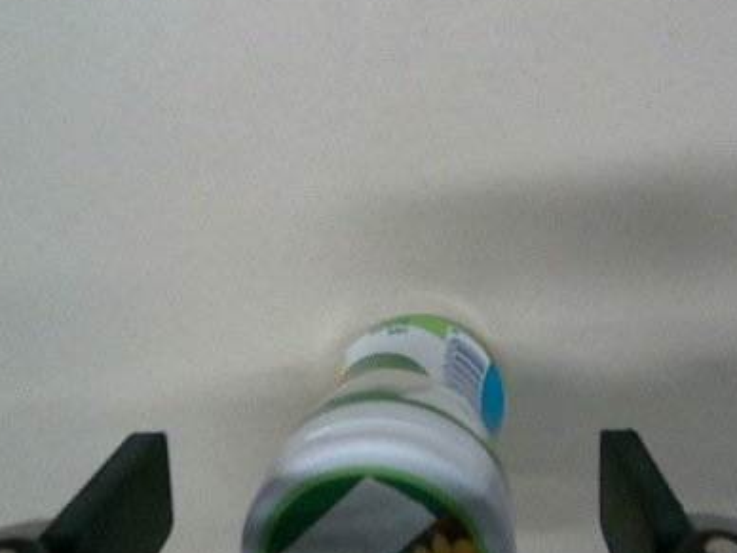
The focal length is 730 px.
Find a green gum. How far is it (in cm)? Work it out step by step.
Position in the image: (388, 517)
Endpoints: (266, 478), (504, 478)
Size in the image = 504 − 266 = 238 px
True size ≈ 4.6 cm
Depth = focal length × true size ÷ size in the image = 730 × 4.6 ÷ 238 = 14.1 cm
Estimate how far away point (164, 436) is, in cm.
13.7
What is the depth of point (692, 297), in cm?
21.4
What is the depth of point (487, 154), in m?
0.21
